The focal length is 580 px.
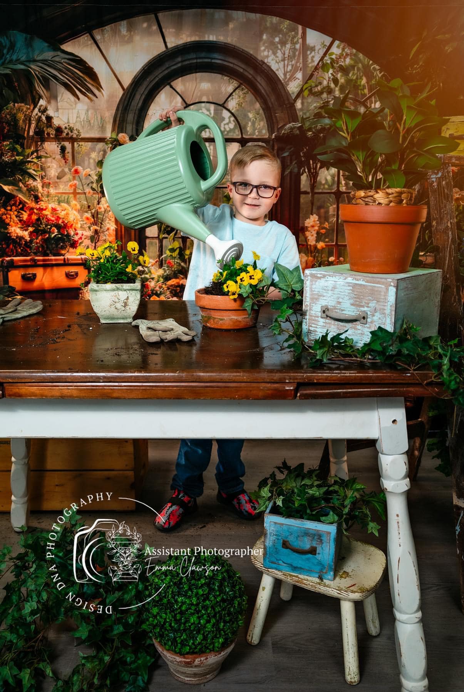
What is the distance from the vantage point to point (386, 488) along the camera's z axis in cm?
114

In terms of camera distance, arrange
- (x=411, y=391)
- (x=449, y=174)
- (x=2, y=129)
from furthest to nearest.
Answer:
(x=2, y=129) > (x=449, y=174) > (x=411, y=391)

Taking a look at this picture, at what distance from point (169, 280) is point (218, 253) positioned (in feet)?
5.84

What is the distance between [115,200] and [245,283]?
0.41 metres

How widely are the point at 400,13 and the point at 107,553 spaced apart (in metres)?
2.66

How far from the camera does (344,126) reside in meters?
1.18

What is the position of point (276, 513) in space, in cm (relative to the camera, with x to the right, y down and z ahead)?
(11, 40, 135)

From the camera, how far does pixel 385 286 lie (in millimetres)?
1108

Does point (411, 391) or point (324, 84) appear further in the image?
point (324, 84)

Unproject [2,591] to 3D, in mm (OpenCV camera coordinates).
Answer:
(-630, 674, 1578)

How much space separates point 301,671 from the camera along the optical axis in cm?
132

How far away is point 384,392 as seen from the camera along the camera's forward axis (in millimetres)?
1053

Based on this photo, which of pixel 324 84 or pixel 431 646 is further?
pixel 324 84

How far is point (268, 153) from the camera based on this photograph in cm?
191

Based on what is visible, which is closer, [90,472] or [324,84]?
[90,472]

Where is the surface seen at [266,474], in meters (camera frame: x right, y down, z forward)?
(0.14, 0.53, 2.36)

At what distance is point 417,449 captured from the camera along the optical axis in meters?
2.23

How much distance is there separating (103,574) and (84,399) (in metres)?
0.58

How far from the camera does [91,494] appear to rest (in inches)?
81.2

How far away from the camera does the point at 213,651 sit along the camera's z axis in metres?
1.23

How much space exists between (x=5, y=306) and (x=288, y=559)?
41.7 inches

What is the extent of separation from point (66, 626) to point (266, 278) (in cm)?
102

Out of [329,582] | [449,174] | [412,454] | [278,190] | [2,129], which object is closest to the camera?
[329,582]
